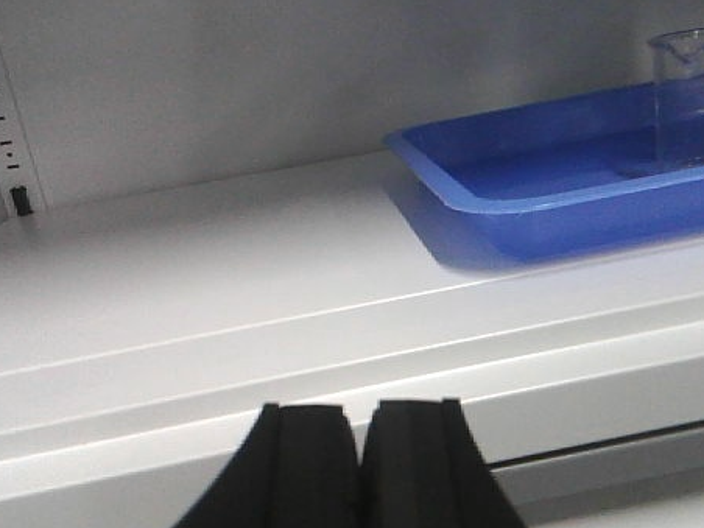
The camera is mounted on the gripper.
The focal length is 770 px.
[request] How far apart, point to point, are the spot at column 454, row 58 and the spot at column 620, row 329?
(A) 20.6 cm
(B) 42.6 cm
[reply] B
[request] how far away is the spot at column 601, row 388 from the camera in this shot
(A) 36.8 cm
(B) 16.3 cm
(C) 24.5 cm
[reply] C
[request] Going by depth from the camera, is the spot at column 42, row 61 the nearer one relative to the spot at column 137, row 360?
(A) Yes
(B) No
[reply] B
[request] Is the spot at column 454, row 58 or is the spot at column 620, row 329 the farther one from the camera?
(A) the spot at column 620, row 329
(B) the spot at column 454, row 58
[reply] B
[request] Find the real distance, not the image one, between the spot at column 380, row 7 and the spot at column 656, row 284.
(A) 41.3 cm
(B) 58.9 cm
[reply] A
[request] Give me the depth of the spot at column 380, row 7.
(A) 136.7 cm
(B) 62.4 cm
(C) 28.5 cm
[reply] B
